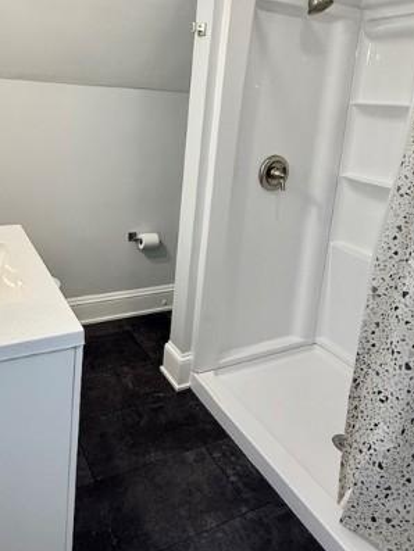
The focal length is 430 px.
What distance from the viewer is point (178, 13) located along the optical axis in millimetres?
1910

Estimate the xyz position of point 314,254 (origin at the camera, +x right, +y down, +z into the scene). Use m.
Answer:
(0.57, -0.15, 2.50)

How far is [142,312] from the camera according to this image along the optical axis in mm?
2985

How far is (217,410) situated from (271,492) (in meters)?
0.39

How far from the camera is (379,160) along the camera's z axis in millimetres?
2206

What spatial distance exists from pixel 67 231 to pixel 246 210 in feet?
3.58

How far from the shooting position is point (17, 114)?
80.2 inches

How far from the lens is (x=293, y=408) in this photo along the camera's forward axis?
2.27 meters

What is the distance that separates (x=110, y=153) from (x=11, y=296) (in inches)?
58.0

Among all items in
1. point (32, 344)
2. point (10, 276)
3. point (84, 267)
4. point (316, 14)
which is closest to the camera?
point (32, 344)

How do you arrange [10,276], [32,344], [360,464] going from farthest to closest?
1. [360,464]
2. [10,276]
3. [32,344]

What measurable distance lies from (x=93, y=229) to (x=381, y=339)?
1.67 m

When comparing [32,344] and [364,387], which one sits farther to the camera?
[364,387]

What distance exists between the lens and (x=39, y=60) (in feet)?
6.15

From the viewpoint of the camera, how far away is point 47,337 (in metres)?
0.94

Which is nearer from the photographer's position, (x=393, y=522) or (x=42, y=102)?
(x=393, y=522)

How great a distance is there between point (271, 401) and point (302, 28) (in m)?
1.78

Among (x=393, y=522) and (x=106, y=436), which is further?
(x=106, y=436)

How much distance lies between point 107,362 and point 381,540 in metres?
1.36

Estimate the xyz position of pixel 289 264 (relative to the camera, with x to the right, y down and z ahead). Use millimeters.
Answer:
(428, -98, 2459)

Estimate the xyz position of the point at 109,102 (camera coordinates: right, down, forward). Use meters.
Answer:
(-0.57, -1.01, 2.26)

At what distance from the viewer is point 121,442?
1977 millimetres

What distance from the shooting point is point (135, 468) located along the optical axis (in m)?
1.87
